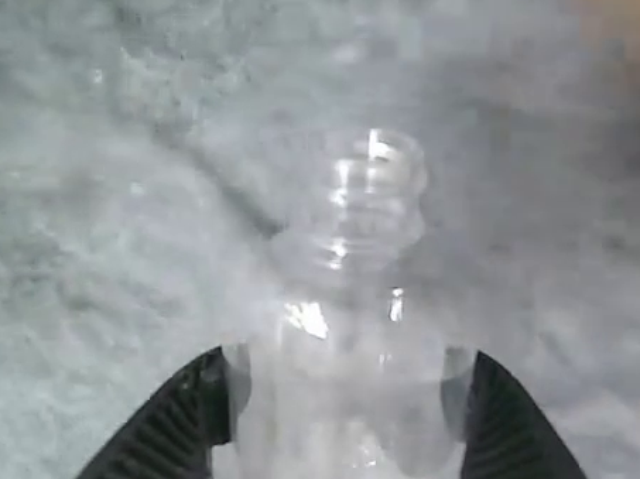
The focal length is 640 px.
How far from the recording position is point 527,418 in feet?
0.35

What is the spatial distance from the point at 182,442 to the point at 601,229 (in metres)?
0.10

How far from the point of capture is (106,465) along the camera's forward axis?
0.10 m

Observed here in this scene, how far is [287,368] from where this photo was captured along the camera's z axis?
139mm

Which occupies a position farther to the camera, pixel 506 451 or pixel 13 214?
pixel 13 214

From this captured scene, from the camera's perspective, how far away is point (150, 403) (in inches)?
4.37

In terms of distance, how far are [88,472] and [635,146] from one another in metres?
0.12

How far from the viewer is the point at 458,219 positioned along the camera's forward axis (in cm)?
14.3

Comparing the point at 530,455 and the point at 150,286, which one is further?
the point at 150,286

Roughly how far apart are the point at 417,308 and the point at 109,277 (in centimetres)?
7.4

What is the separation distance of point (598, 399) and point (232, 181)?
108mm

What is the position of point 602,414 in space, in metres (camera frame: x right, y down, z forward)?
(0.075, 0.046, 0.163)

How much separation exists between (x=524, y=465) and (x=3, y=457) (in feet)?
0.50

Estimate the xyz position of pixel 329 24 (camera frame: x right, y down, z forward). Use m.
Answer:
(0.002, -0.042, 0.127)

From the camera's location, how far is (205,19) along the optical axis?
0.424 ft

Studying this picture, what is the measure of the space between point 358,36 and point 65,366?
112 millimetres

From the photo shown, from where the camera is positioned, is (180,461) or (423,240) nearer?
(180,461)

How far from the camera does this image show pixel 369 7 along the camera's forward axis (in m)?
0.13

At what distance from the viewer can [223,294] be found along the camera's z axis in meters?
0.15

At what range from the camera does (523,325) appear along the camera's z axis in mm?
153

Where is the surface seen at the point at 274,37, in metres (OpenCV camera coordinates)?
(-0.009, -0.040, 0.129)
